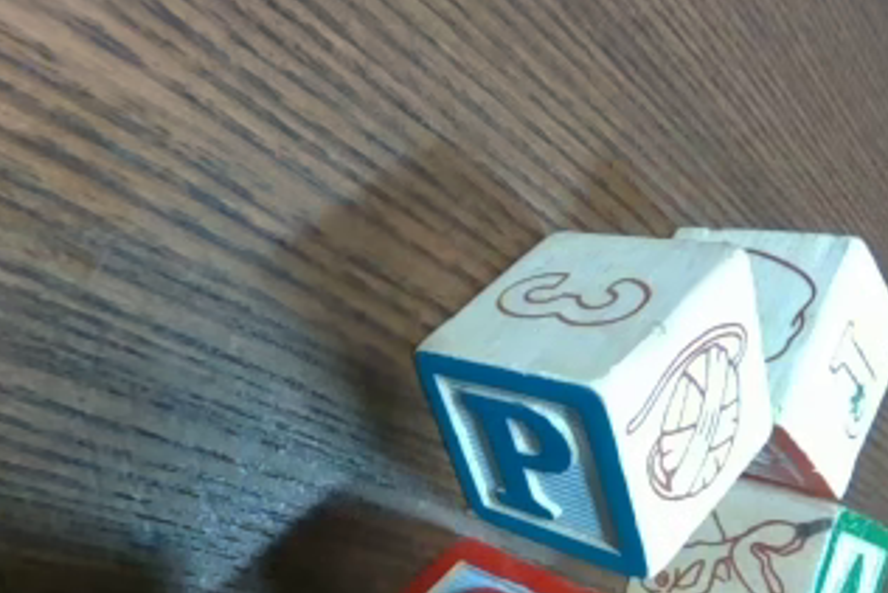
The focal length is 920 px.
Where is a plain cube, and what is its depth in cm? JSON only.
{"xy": [830, 321], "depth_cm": 12.6}
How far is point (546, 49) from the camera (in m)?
0.12
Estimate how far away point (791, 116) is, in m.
0.17
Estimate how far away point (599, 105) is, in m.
0.13
